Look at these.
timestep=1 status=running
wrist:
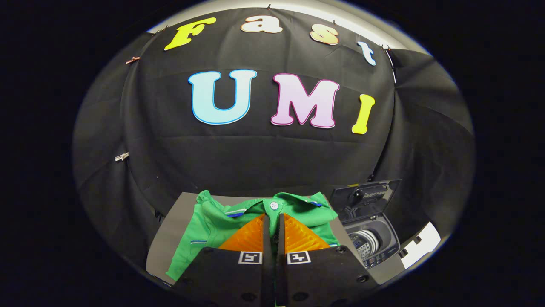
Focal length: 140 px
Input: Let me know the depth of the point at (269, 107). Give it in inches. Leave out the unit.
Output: 24.6
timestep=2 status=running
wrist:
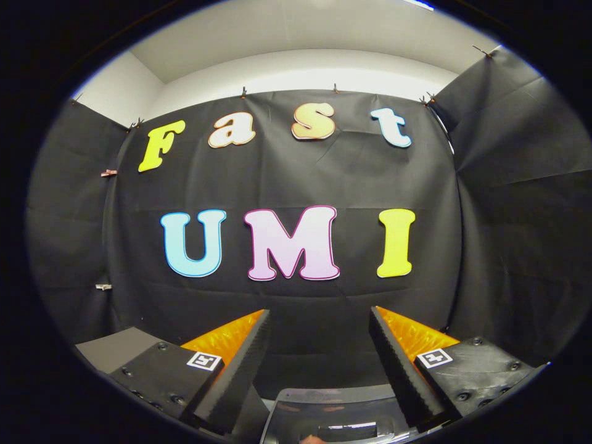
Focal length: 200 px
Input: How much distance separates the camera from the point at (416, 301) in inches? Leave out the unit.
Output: 26.4
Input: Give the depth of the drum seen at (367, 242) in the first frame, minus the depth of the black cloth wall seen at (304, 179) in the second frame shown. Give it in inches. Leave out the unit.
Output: -12.8
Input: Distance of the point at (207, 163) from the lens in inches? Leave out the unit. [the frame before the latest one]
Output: 26.9
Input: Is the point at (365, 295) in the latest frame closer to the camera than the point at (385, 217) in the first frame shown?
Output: No.
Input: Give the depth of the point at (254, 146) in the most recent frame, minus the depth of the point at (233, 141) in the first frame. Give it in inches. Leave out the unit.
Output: 5.6
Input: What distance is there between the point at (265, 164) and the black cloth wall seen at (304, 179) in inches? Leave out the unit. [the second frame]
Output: 6.9
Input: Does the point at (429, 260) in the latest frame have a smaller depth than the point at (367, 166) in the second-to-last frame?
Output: Yes.
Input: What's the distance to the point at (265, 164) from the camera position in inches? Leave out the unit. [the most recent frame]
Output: 31.1
